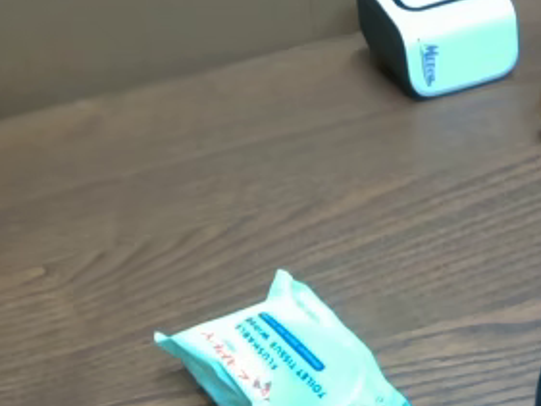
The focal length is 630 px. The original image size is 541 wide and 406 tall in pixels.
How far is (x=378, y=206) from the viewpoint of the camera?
0.393 meters

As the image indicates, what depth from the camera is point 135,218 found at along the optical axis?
0.422 meters

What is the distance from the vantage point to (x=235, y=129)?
0.502 meters

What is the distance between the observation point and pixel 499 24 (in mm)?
472

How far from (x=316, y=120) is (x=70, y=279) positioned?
226mm

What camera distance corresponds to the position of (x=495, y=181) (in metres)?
0.396

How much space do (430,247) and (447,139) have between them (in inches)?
4.44

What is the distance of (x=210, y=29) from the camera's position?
23.75 inches

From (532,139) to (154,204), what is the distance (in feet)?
0.835

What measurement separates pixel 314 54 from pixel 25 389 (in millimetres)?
403

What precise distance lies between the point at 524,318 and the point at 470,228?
0.068m

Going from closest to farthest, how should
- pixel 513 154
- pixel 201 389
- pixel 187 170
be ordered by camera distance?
1. pixel 201 389
2. pixel 513 154
3. pixel 187 170

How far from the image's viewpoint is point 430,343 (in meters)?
0.305

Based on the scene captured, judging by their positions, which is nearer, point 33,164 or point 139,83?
point 33,164

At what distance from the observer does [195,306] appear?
345 mm

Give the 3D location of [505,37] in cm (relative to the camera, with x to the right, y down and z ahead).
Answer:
(17.3, -12.4, 47.8)

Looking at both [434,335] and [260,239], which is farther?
[260,239]

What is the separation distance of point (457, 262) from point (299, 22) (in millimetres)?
349

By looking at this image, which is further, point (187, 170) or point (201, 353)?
point (187, 170)

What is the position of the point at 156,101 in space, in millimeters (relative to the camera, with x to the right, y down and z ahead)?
(-106, -95, 568)

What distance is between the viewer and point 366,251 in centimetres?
36.3

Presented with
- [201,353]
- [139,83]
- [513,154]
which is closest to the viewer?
[201,353]

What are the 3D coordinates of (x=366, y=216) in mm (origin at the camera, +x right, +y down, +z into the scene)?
(57, 7, 389)
